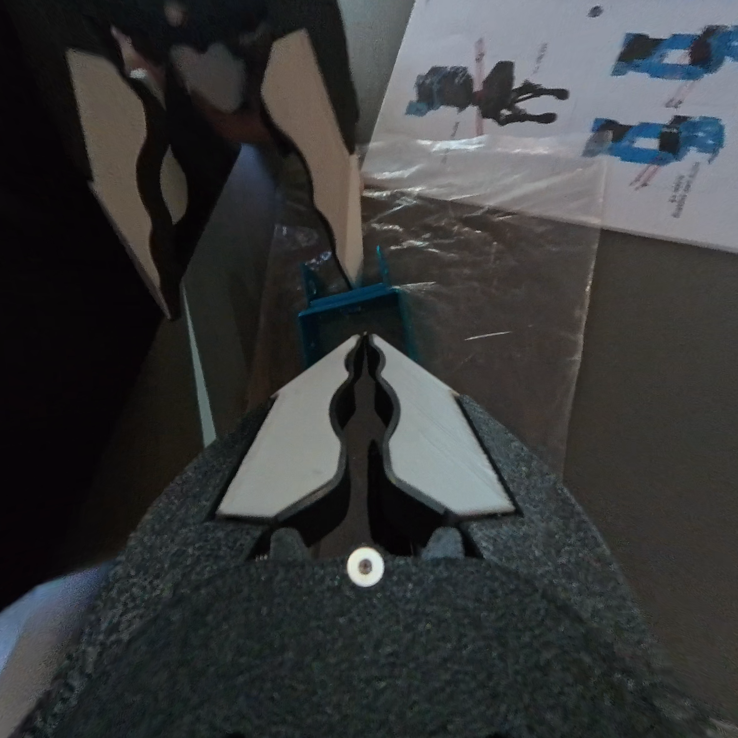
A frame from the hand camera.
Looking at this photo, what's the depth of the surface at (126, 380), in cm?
Roughly 21.5 cm.
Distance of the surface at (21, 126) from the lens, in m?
That's 0.146 m.
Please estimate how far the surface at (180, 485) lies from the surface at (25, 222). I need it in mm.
It's about 185 mm.
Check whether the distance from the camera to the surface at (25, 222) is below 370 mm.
yes
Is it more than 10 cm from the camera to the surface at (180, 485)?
no
